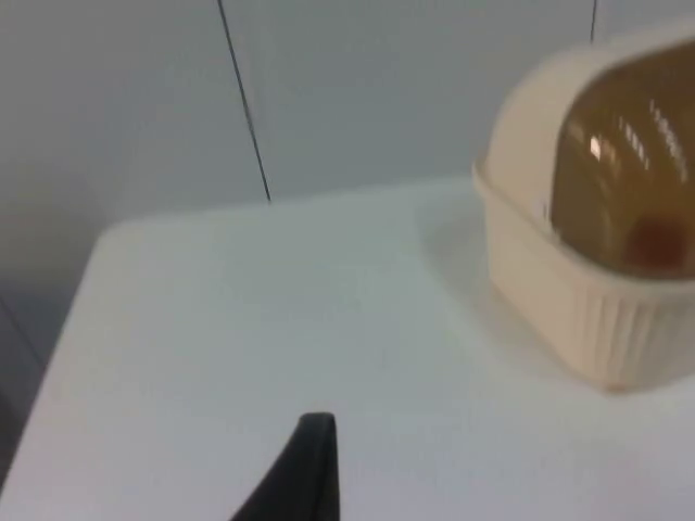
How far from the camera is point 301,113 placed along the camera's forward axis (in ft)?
2.564

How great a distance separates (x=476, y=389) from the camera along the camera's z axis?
0.567 m

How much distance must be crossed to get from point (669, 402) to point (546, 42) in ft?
1.395

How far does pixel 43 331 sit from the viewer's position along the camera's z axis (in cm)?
96.4

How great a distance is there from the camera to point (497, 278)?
0.663 metres

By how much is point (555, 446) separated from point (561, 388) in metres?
0.063

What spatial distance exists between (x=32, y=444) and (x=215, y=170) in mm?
382

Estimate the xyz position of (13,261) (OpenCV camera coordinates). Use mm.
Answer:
(-443, -15, 880)

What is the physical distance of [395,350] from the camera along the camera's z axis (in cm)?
61.5

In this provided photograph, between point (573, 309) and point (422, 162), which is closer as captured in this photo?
point (573, 309)

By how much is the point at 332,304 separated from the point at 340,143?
9.11 inches

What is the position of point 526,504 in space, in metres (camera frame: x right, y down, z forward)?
(0.123, 0.164, 0.474)

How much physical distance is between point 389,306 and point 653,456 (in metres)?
0.270

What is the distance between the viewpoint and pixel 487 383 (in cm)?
57.0

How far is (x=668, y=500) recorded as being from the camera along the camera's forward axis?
0.466 metres

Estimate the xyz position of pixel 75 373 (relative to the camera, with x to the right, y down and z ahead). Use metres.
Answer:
(-0.263, 0.097, 0.639)

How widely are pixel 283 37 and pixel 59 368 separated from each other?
413mm

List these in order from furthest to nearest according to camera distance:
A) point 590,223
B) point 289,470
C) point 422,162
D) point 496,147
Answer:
1. point 422,162
2. point 496,147
3. point 590,223
4. point 289,470

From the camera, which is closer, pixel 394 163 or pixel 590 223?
pixel 590 223

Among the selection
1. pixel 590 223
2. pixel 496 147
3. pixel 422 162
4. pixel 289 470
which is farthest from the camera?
pixel 422 162

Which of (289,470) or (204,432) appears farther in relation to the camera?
(204,432)

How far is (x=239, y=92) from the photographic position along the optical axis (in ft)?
2.494

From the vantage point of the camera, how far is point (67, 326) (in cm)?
70.2
